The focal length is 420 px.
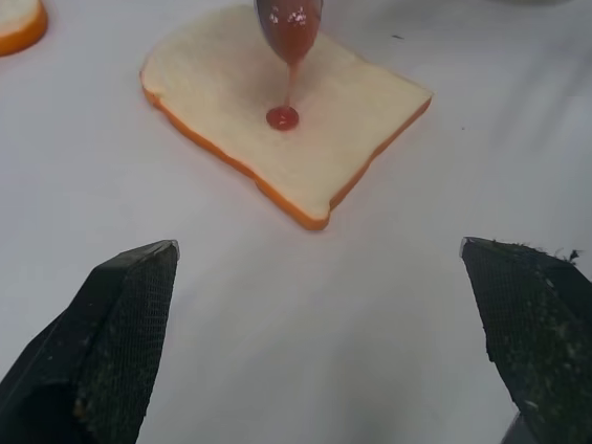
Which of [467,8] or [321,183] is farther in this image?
[467,8]

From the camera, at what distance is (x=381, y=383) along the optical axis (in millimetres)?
149

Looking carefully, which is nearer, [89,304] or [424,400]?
[89,304]

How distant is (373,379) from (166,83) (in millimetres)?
172

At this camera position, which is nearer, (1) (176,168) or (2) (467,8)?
(1) (176,168)

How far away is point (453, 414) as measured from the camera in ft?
0.473

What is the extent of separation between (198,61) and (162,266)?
0.164m

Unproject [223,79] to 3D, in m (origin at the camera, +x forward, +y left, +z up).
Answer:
(0.218, 0.039, 0.076)

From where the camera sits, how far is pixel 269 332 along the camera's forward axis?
0.156 meters

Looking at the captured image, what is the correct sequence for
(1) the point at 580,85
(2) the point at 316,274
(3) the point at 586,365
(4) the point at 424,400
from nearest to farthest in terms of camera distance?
(3) the point at 586,365 < (4) the point at 424,400 < (2) the point at 316,274 < (1) the point at 580,85

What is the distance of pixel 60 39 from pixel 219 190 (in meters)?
0.145

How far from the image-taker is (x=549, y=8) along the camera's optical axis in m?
0.308

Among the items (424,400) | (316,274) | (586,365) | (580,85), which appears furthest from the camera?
(580,85)

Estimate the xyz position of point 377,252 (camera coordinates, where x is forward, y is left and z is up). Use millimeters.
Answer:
(180, -35, -13)

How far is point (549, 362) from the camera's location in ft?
0.231

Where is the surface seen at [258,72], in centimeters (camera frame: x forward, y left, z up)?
(22.3, 2.1, 8.1)

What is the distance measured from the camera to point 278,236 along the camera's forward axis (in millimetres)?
180

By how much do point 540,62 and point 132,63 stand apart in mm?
257

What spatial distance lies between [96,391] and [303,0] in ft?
0.496

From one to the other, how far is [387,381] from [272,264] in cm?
6.2

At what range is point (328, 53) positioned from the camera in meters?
0.237

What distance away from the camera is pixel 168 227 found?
0.579 feet

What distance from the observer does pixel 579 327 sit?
0.064 metres
